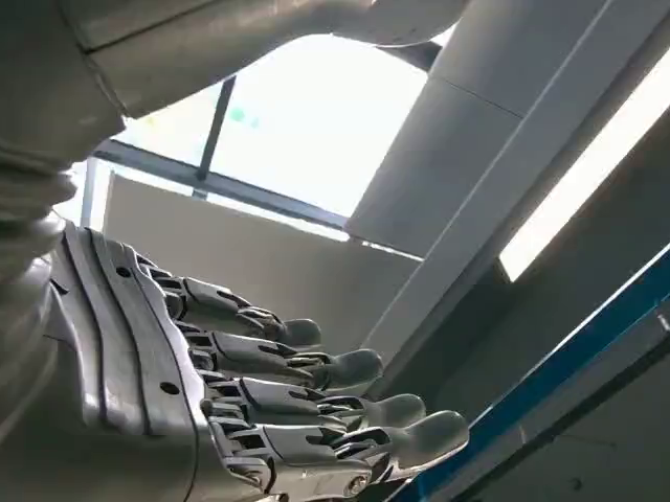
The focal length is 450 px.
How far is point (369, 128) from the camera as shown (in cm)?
322.0

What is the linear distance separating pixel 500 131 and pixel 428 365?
242.3cm

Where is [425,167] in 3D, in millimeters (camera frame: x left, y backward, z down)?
(-657, -3238, -600)

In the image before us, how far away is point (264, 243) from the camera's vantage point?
372.6 centimetres

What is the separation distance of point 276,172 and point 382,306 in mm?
1636

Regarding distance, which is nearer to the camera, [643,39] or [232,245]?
[643,39]

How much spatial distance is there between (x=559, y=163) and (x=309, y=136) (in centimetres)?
180.6

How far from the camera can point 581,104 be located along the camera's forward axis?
2803 millimetres

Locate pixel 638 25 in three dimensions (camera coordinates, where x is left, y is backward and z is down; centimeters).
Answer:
(-171.7, -243.1, -128.2)

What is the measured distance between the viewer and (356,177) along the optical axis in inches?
138.13

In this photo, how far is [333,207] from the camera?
3.714m

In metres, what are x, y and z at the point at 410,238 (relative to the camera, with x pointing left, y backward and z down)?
(-0.630, -3.705, -0.099)

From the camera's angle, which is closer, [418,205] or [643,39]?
[643,39]

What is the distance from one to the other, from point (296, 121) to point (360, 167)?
1.934 feet

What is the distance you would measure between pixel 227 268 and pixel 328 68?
6.006ft

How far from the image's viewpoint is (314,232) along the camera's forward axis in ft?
12.043

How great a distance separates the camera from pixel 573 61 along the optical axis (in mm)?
2610

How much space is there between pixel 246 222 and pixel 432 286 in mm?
1688

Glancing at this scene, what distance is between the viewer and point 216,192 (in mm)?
3421

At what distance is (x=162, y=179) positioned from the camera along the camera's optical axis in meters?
3.336

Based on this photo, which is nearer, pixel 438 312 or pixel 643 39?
pixel 643 39
